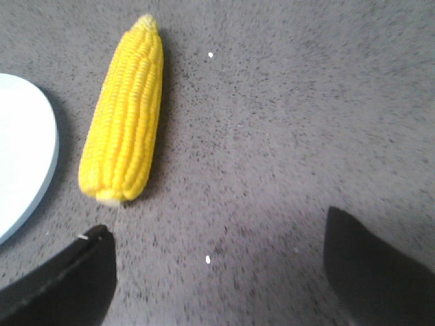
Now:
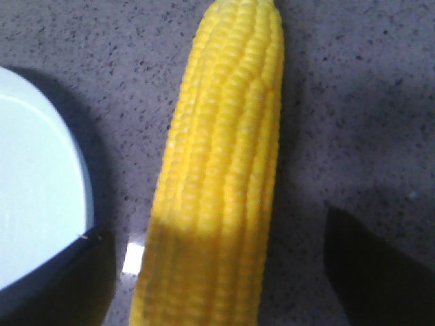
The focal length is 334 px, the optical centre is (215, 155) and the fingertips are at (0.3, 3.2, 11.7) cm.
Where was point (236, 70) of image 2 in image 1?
[135, 53]
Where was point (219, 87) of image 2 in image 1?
[126, 59]
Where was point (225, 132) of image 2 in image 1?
[129, 76]
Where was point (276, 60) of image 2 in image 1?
[157, 53]
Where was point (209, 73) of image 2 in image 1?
[122, 55]
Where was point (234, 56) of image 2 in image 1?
[134, 48]
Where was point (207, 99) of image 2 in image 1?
[121, 64]
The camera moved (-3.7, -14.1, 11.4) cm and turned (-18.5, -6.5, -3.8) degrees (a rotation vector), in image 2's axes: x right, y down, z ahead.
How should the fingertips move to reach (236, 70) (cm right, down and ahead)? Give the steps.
Match in image 1: (135, 53)
Lens distortion: small
Without the rotation = (135, 53) rotated by (18.5, 6.5, 3.8) degrees = (176, -84)
Parallax in y = -84 - 70 = -154 px
Pixels from centre = -84 - 155 = -239 px
Depth = (focal length * move down - pixels from centre * move ahead) / parallax = (334 * (-14.1) - (-239) * 11.4) / (-154) = (-4709.4 - (-2724.6)) / (-154) = -1984.8 / (-154) = 12.9 cm
Right of the camera = (x - centre x) * depth / focal length = (236 - 215) * 12.9 / 334 = 0.8 cm
Down from the camera = (y - centre y) * depth / focal length = (70 - 155) * 12.9 / 334 = -3.3 cm
From the fingertips = (right, down, depth) - fingertips = (0.8, -3.3, 12.9) - (0.3, 3.2, 11.7) = (0.5, -6.5, 1.2) cm
Between the fingers? no
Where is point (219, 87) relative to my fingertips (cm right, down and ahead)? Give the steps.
Match in image 1: (126, 59)
Lens distortion: small
Without the rotation = (126, 59) rotated by (18.5, 6.5, 3.8) degrees = (166, -76)
Parallax in y = -76 - 87 = -163 px
Pixels from centre = -76 - 155 = -231 px
Depth = (focal length * move down - pixels from centre * move ahead) / parallax = (334 * (-14.1) - (-231) * 11.4) / (-163) = (-4709.4 - (-2633.4)) / (-163) = -2076 / (-163) = 12.7 cm
Right of the camera = (x - centre x) * depth / focal length = (219 - 215) * 12.7 / 334 = 0.2 cm
Down from the camera = (y - centre y) * depth / focal length = (87 - 155) * 12.7 / 334 = -2.6 cm
From the fingertips = (right, down, depth) - fingertips = (0.2, -2.6, 12.7) - (0.3, 3.2, 11.7) = (-0.1, -5.8, 1.0) cm
Between the fingers? no
